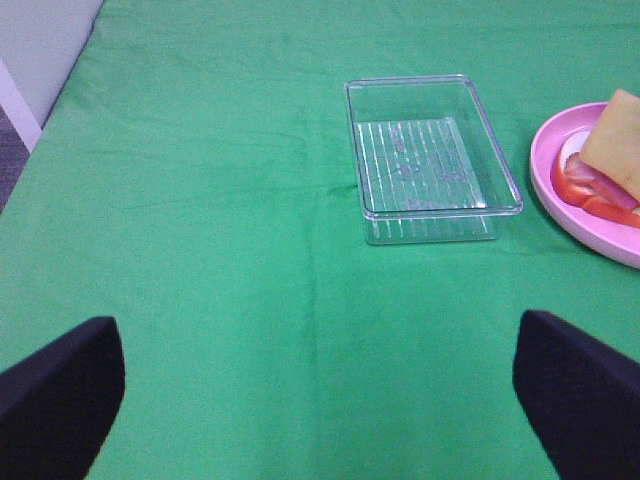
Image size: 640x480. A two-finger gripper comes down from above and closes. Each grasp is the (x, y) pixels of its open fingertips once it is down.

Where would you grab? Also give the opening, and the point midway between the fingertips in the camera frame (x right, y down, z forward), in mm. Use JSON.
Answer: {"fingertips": [[330, 160], [374, 154]], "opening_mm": 46, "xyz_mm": [35, -61, 497]}

